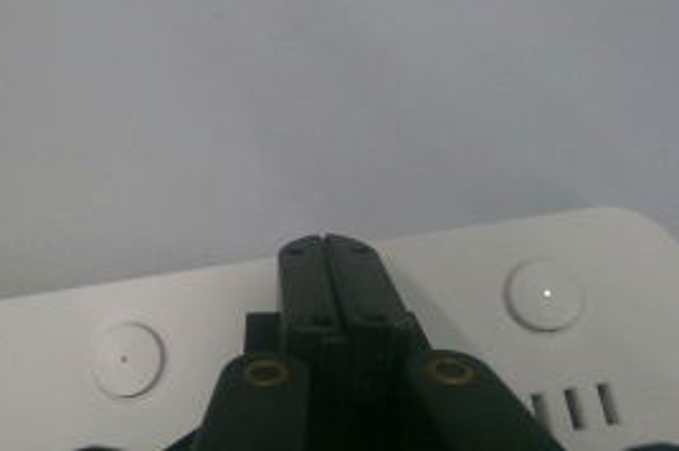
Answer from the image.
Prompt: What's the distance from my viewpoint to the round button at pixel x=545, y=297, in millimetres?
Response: 108 mm.

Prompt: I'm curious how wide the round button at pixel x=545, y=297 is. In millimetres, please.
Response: 14 mm.

